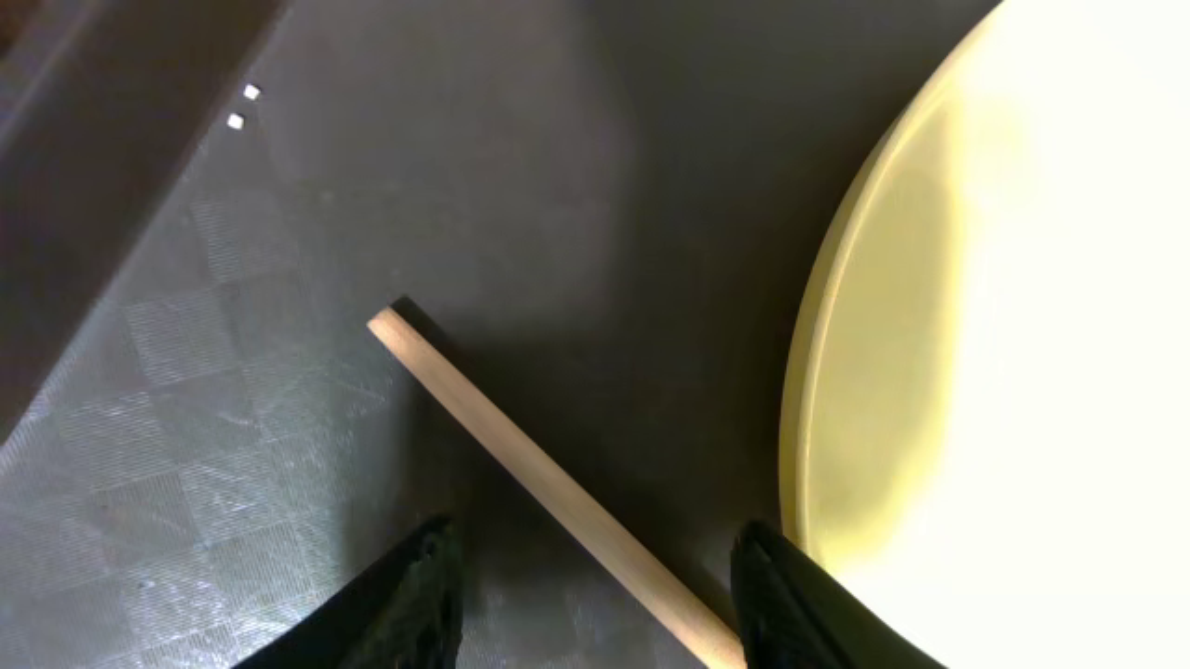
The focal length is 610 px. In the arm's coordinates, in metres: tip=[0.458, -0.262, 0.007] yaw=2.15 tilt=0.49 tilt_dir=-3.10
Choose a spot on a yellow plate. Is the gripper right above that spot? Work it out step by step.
Yellow plate: at (1006, 335)
Spot straight below the gripper: (580, 529)
Error right in the picture ~ 0.085 m
Error up in the picture ~ 0.034 m
Picture right, in the arm's axes = (cos(yaw), sin(yaw)) = (cos(2.15), sin(2.15)) = (-0.547, 0.837)
Picture up, in the arm's axes = (-sin(yaw), cos(yaw)) = (-0.837, -0.547)
Move = error right * picture right + error up * picture up = 0.085 * (-0.547, 0.837) + 0.034 * (-0.837, -0.547) = (-0.075, 0.053) m
Target = tip + move = (0.458, -0.262) + (-0.075, 0.053) = (0.383, -0.209) m
Distance to move = sqrt((-0.075)**2 + 0.053**2) = 0.092 m
Lined up (within 0.02 m)? 0.092 >= 0.02, so no
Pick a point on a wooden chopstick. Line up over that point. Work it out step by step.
Wooden chopstick: at (521, 461)
Spot straight below the gripper: (580, 529)
Error right in the picture ~ -0.010 m
Error up in the picture ~ 0.012 m
Picture right, in the arm's axes = (cos(yaw), sin(yaw)) = (cos(2.15), sin(2.15)) = (-0.547, 0.837)
Picture up, in the arm's axes = (-sin(yaw), cos(yaw)) = (-0.837, -0.547)
Move = error right * picture right + error up * picture up = -0.010 * (-0.547, 0.837) + 0.012 * (-0.837, -0.547) = (-0.005, -0.015) m
Target = tip + move = (0.458, -0.262) + (-0.005, -0.015) = (0.453, -0.277) m
Distance to move = sqrt((-0.005)**2 + (-0.015)**2) = 0.016 m
Already lined up (within 0.02 m)? 0.016 < 0.02, so yes
